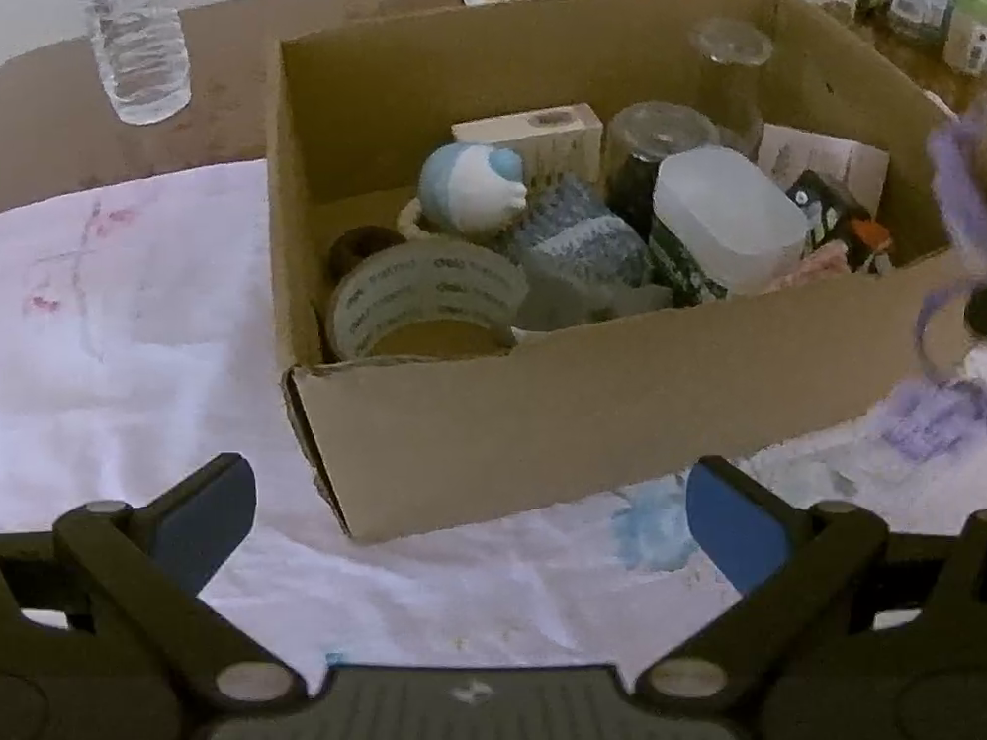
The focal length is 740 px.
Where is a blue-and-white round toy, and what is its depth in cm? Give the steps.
Location: (476, 184)
Edges: (418, 186), (526, 197)
Size in the image = sqrt((526 - 418)^2 + (197 - 186)^2) = 109 px
Actual size: about 5.1 cm
Distance = focal length * actual size / size in the image = 740 * 5.1 / 109 = 34.6 cm
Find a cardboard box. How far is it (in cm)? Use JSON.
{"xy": [580, 407], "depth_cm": 22.2}
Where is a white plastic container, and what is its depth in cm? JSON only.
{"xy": [728, 229], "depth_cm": 26.3}
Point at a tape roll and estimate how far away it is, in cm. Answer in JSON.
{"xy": [426, 298], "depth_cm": 32.8}
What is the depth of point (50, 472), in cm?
28.4
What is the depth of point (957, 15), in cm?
49.7
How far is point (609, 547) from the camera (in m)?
0.261
